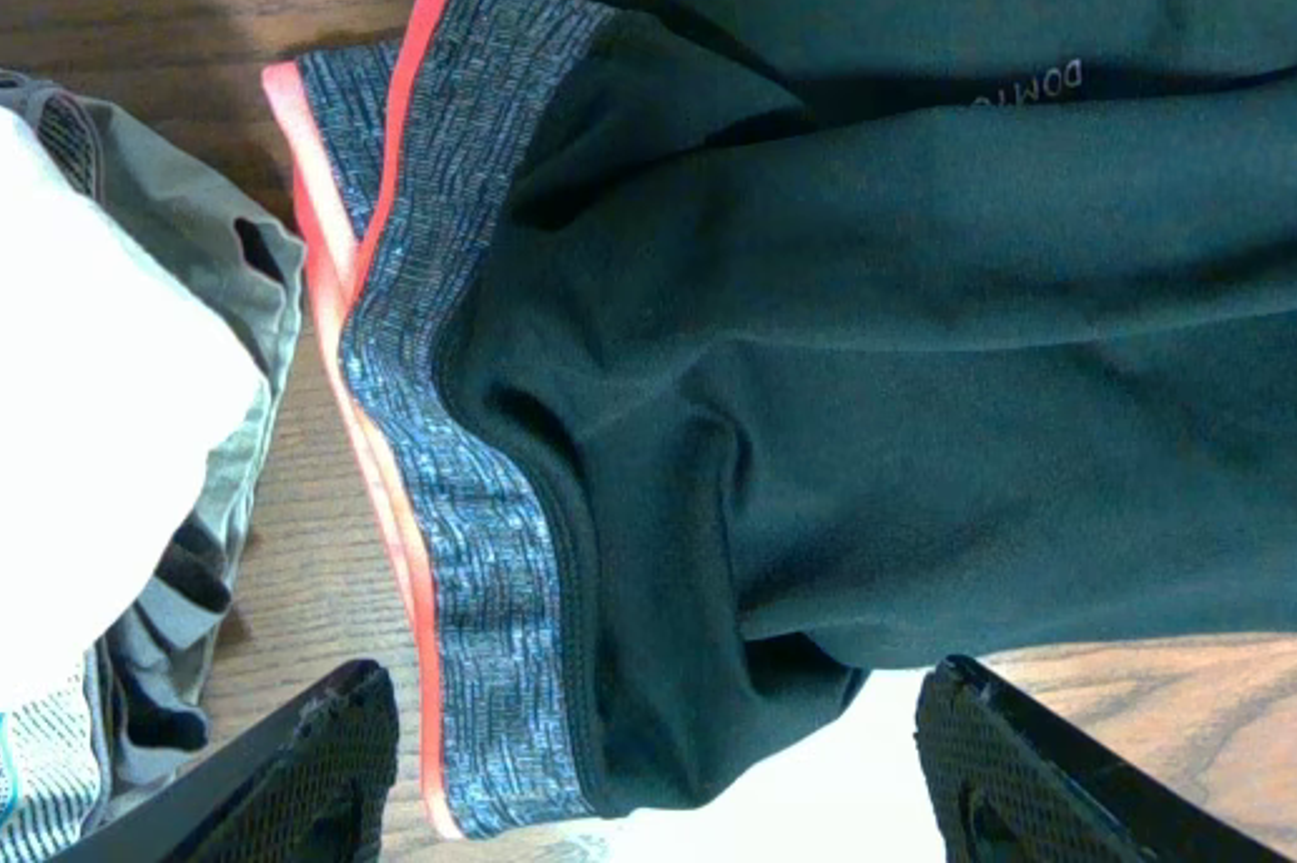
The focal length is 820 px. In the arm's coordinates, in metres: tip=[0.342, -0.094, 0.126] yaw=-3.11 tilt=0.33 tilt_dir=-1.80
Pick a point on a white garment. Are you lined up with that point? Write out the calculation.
White garment: pixel (56, 382)
Where the gripper would land: (617, 482)
Gap right in the image ~ -0.096 m
Gap up in the image ~ 0.032 m
Image right, in the arm's axes = (cos(yaw), sin(yaw)) = (cos(-3.11), sin(-3.11)) = (-1.000, -0.032)
Image up, in the arm's axes = (-sin(yaw), cos(yaw)) = (0.032, -1.000)
Move = gap right * image right + gap up * image up = -0.096 * (-1.000, -0.032) + 0.032 * (0.032, -1.000) = (0.097, -0.029) m
New position = tip + move = (0.342, -0.094) + (0.097, -0.029) = (0.439, -0.123) m
Length of the move = sqrt(0.097**2 + (-0.029)**2) = 0.101 m
Lined up (within 0.02 m)? 0.101 >= 0.02, so no
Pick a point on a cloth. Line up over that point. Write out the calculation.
Cloth: pixel (886, 287)
Where the gripper would land: (617, 482)
Gap right in the image ~ 0.068 m
Gap up in the image ~ 0.051 m
Image right, in the arm's axes = (cos(yaw), sin(yaw)) = (cos(-3.11), sin(-3.11)) = (-1.000, -0.032)
Image up, in the arm's axes = (-sin(yaw), cos(yaw)) = (0.032, -1.000)
Move = gap right * image right + gap up * image up = 0.068 * (-1.000, -0.032) + 0.051 * (0.032, -1.000) = (-0.066, -0.053) m
New position = tip + move = (0.342, -0.094) + (-0.066, -0.053) = (0.276, -0.147) m
Length of the move = sqrt((-0.066)**2 + (-0.053)**2) = 0.085 m
Lined up before the move (within 0.02 m)? 0.085 >= 0.02, so no
